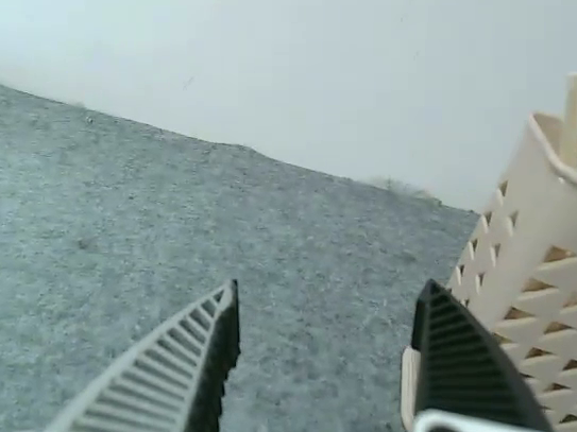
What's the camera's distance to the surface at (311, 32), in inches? around 17.0 inches
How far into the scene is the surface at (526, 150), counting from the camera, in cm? around 19.7 centimetres
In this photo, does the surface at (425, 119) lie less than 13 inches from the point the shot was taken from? no
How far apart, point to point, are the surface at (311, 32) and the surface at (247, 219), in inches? around 7.3 inches
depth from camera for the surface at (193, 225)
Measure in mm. around 351 millimetres
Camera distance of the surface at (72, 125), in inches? around 17.4 inches
